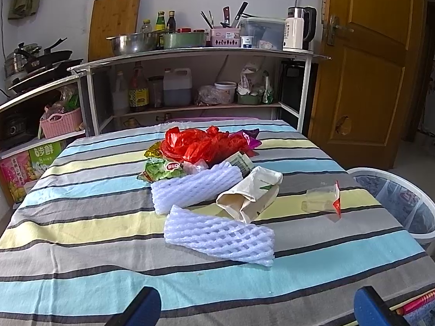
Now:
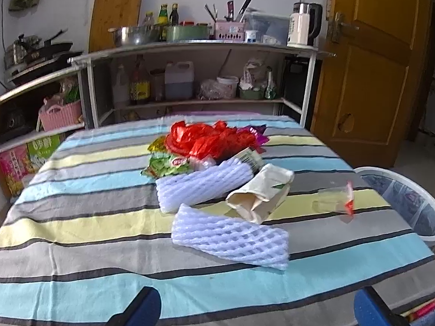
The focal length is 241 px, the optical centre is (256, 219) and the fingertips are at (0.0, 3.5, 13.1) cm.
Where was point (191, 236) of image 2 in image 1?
[181, 234]
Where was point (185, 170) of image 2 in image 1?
[179, 174]
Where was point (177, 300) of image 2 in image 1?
[168, 294]
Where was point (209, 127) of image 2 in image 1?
[201, 133]
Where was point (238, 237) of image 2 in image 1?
[225, 235]
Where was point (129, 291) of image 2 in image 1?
[123, 286]
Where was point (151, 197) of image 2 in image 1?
[147, 200]
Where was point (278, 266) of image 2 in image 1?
[263, 262]
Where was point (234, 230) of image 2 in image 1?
[222, 229]
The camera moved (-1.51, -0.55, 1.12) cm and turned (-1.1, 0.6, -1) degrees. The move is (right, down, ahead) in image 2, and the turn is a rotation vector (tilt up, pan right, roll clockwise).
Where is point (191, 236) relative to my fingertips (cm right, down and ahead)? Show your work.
Match in image 1: (181, 234)
Lens distortion: small
Without the rotation = (181, 234) rotated by (1.1, -0.6, 1) degrees = (178, 228)
Shift in x = 178 - 191 = -13 px
Pixels from centre = 178 - 256 = -78 px
Depth = (focal length * move right - pixels from centre * move ahead) / shift = (241 * (-1.51) - (-78) * 1.12) / (-13) = (-363.91 - (-87.36)) / (-13) = -276.55 / (-13) = 21.3 cm
Right of the camera ~ -5.9 cm
Down from the camera ~ 1.5 cm
Offset = (right, down, depth) - fingertips = (-5.9, 1.5, 21.3) - (0.0, 3.5, 13.1) = (-5.9, -2.0, 8.2) cm
Is that point where the fingertips would close? no
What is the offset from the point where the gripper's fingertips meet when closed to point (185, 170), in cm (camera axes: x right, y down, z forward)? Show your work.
Match in image 1: (179, 174)
Lens distortion: small
Without the rotation = (179, 174) rotated by (1.1, -0.6, 1) degrees = (177, 168)
Shift in x = 177 - 185 = -8 px, too small to triangulate
Depth by eye ~ 28.9 cm
Right of the camera ~ -8.8 cm
Down from the camera ~ -6.1 cm
Offset = (right, down, depth) - fingertips = (-8.8, -6.1, 28.9) - (0.0, 3.5, 13.1) = (-8.8, -9.6, 15.8) cm
Is that point where the fingertips would close? no
